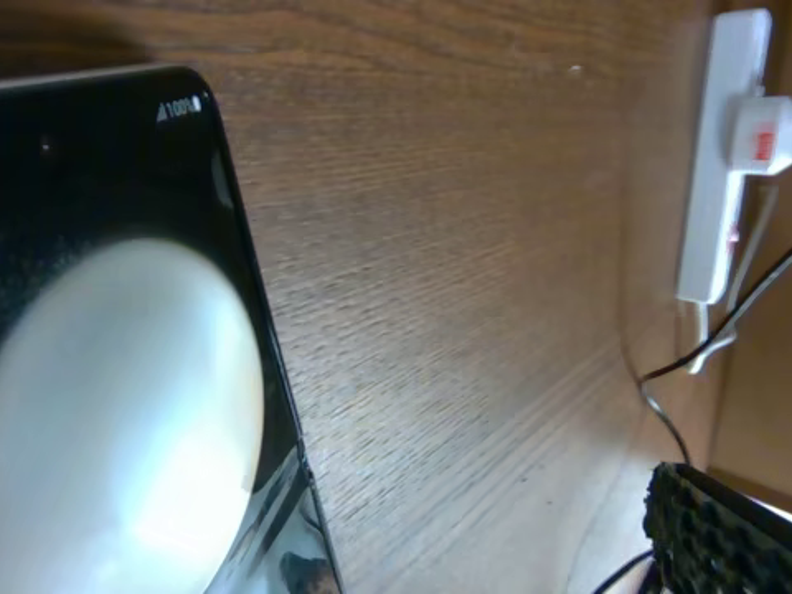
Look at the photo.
### Move the jaws to point at the black phone at [40, 167]: how far each way?
Options: 1.7 in right / 2.3 in up | 1.7 in left / 2.3 in up | 1.7 in left / 2.3 in down | 1.7 in right / 2.3 in down
1.7 in left / 2.3 in up

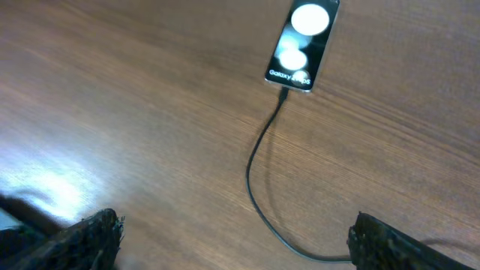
### Move the jaws to point at the phone at [295, 60]: how far each way?
Options: 3.3 in right / 0.8 in down | 3.3 in left / 0.8 in down | 3.3 in right / 0.8 in up | 3.3 in left / 0.8 in up
3.3 in right / 0.8 in up

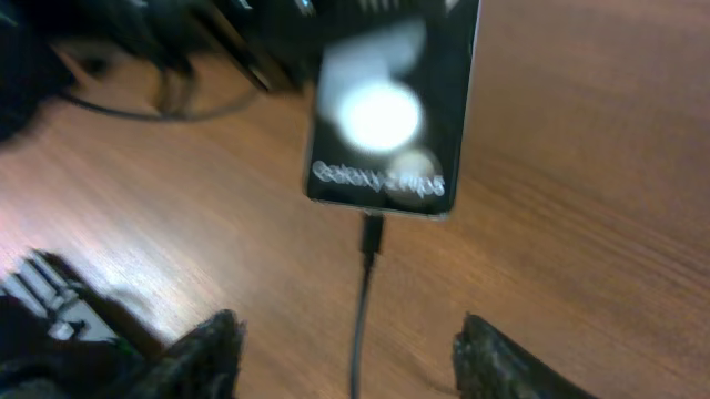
### Move the jaws to point at the phone at [383, 156]: how far each way?
0.5 in right / 0.8 in up.

